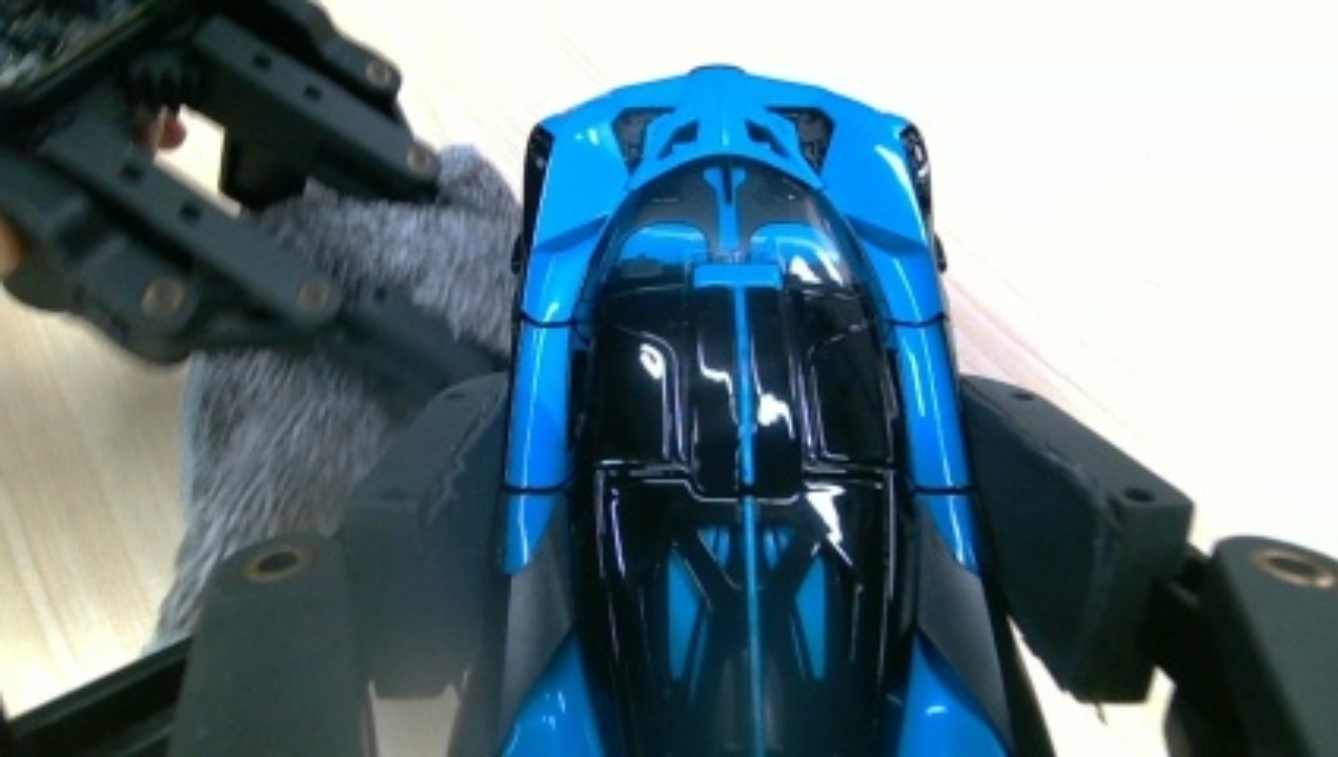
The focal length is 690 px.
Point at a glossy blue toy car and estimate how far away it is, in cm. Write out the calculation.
Pixel: (736, 455)
Endpoints: (511, 409), (956, 412)
Size in the image = sqrt((956 - 511)^2 + (412 - 409)^2) = 445 px
Real size ≈ 5.3 cm
Distance = focal length * real size / size in the image = 690 * 5.3 / 445 = 8.2 cm
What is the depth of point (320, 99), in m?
0.139
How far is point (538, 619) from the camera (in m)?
0.072
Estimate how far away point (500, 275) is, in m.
0.148
